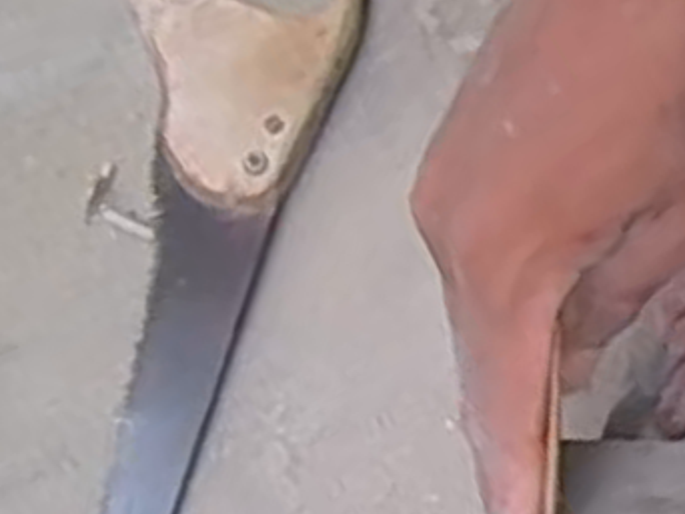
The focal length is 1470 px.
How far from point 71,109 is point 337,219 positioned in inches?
4.43

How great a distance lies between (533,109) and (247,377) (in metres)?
0.20

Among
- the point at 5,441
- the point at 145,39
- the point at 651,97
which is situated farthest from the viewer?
the point at 145,39

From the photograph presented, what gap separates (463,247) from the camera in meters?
0.33

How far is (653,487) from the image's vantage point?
363 millimetres

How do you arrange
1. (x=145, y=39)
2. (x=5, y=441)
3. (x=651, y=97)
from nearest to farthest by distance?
1. (x=651, y=97)
2. (x=5, y=441)
3. (x=145, y=39)

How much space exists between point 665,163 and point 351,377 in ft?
0.65

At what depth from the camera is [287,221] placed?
0.52m

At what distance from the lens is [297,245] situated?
0.52 m

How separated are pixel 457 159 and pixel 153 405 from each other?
0.637 feet

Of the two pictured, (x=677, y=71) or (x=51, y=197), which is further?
(x=51, y=197)

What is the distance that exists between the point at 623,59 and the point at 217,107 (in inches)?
9.44

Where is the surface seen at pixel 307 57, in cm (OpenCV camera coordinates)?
(-1.2, -7.2, 53.9)

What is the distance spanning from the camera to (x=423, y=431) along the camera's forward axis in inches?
19.22

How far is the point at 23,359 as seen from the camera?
0.51m

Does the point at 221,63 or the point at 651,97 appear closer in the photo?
the point at 651,97

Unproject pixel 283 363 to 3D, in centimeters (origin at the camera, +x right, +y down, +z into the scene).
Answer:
(-2.0, 3.6, 50.3)

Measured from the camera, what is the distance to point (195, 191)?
52.6cm

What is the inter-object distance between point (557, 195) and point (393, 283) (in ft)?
0.64

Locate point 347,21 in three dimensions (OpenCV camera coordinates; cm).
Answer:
(0.2, -8.7, 54.7)

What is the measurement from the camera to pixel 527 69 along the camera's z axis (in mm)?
330

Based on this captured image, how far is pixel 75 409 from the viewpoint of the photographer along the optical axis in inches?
19.78

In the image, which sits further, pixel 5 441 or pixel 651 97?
pixel 5 441
